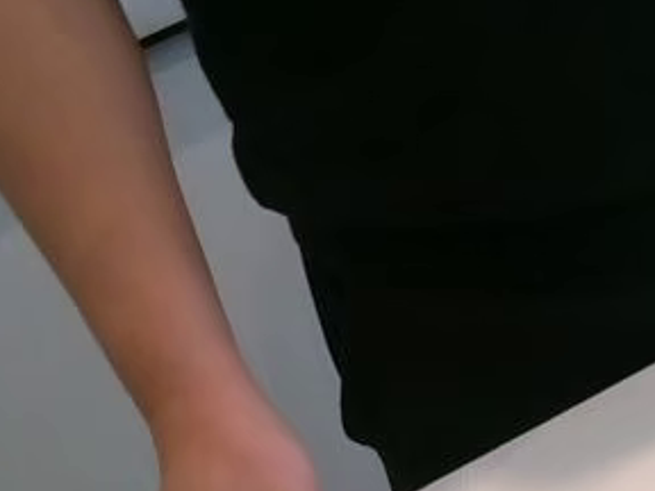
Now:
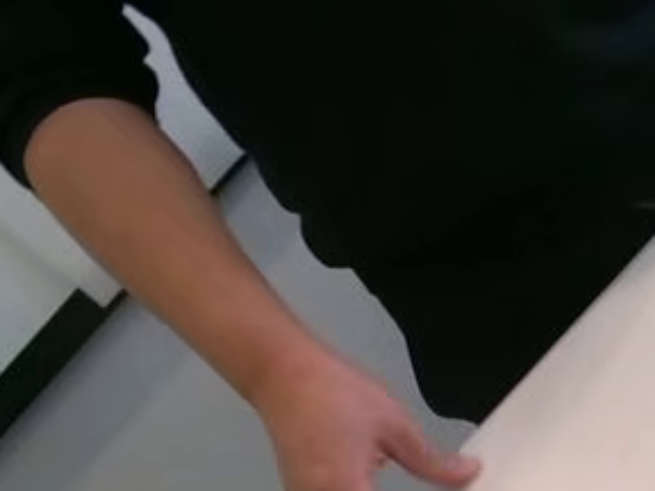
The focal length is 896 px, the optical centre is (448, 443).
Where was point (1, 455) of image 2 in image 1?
out of view
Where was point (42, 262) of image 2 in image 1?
out of view
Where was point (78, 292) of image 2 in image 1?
hidden
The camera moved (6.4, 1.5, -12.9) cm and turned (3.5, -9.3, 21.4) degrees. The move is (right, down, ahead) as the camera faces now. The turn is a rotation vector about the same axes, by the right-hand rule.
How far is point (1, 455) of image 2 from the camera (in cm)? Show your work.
Same point in image 1: out of view, so can't triangulate
Depth by eye: about 127.3 cm
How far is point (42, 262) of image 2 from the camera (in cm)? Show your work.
Same point in image 1: out of view, so can't triangulate
Depth by eye: about 123.1 cm
